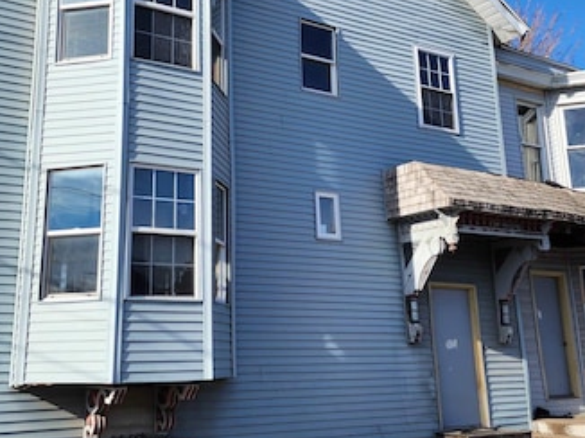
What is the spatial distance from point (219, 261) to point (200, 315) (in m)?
0.88

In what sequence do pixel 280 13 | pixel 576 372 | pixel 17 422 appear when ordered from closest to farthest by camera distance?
pixel 17 422 < pixel 280 13 < pixel 576 372

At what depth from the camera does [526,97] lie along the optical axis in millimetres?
15181

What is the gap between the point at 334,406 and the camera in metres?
10.9

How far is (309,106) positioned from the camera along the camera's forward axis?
11547mm

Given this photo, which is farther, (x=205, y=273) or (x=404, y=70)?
(x=404, y=70)

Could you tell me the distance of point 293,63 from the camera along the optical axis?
1148cm

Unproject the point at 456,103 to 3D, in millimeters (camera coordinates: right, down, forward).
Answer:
(2976, -2117, 13508)

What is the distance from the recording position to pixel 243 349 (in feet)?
33.1

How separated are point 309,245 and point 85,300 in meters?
3.79

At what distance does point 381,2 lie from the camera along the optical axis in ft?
42.5

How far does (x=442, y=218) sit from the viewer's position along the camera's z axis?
11309 mm

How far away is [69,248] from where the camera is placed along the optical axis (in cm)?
861

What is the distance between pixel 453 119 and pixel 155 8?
628 cm

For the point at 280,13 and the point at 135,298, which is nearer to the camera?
the point at 135,298

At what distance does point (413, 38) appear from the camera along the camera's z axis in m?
13.2

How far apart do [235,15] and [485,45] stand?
5.57m

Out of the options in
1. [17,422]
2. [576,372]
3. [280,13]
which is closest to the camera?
[17,422]

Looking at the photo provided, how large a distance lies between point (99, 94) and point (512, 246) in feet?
24.4

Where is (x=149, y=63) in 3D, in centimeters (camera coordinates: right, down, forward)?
(-178, -194, 907)

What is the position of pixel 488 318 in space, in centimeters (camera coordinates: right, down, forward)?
(329, 164, 1288)

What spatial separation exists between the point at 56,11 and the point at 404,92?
619cm
